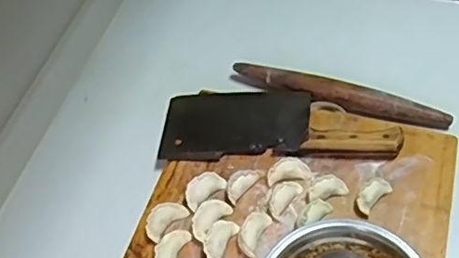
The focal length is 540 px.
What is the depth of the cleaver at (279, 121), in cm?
70.6
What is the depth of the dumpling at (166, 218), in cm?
62.8
